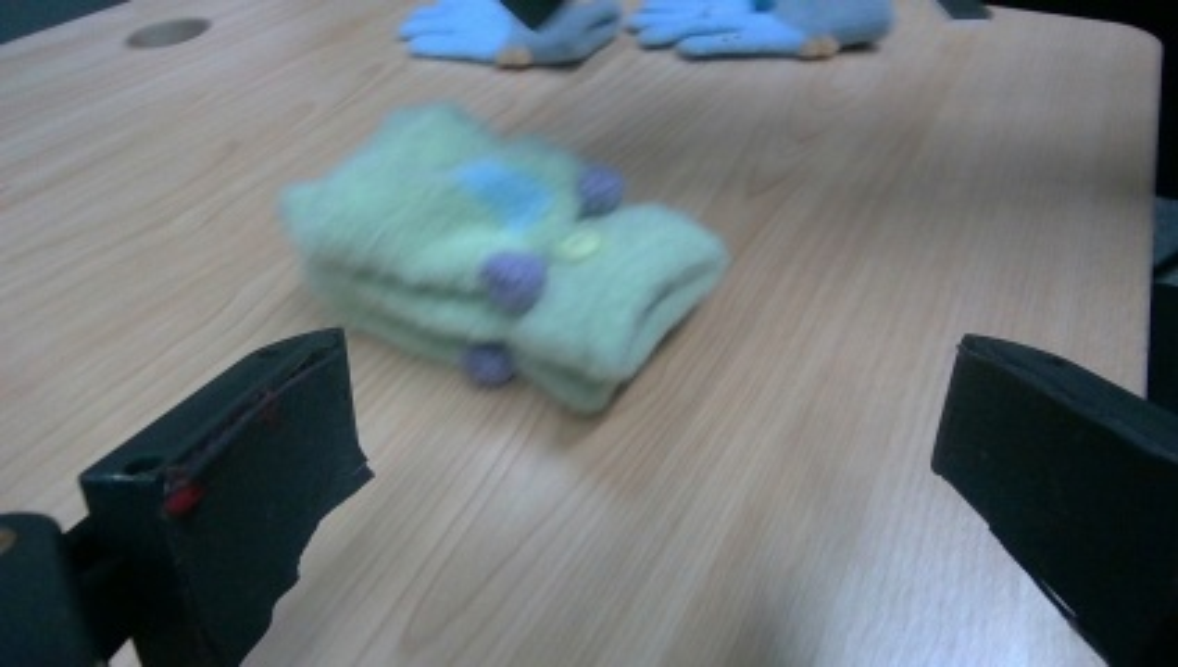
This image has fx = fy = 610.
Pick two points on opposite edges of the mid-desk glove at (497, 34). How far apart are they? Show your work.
Physical size ≈ 12.5 cm
Edges: (401, 34), (615, 34)
Size in pixels = 615 - 401 = 214 px
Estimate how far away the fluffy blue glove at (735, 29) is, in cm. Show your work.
Physical size ≈ 13.4 cm
Edges: (632, 29), (887, 29)
Size in pixels = 887 - 632 = 255 px
Distance from the camera = focal length * physical size / size in pixels = 610 * 13.4 / 255 = 32.1 cm
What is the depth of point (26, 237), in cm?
23.6
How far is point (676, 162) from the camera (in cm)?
24.9
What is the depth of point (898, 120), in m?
0.264
